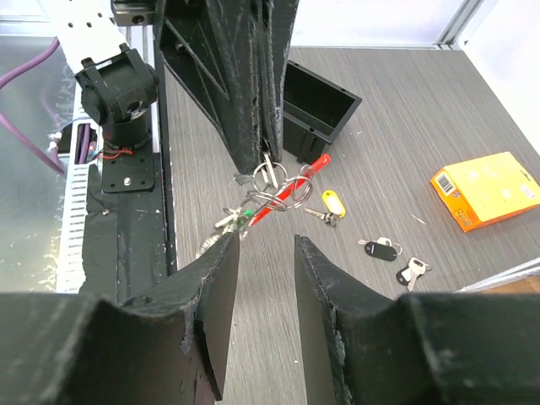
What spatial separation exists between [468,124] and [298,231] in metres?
0.449

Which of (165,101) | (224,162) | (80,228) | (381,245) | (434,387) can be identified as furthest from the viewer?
(165,101)

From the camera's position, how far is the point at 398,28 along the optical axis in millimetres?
789

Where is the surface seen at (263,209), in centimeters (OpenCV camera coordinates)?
(-0.4, 0.4, 17.5)

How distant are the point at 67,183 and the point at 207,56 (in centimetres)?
39.9

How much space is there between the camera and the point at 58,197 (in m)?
0.444

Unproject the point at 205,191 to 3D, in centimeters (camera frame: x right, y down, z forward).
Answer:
(-9.7, -1.6, 48.8)

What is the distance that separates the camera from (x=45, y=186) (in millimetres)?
449

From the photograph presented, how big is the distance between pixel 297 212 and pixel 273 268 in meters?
0.096

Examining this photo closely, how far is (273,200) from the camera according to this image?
0.556 ft

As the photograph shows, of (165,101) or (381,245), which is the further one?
(165,101)

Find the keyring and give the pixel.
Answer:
[275, 181]

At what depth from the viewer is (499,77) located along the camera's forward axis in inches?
28.61

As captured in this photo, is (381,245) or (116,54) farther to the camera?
(381,245)

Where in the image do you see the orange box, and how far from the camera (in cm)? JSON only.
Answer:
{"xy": [486, 190], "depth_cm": 51.7}

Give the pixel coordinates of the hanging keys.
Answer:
(229, 221)

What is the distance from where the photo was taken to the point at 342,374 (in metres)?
0.063

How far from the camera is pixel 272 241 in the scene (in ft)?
1.522

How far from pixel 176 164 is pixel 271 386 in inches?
12.99

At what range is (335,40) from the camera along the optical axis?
0.781 metres
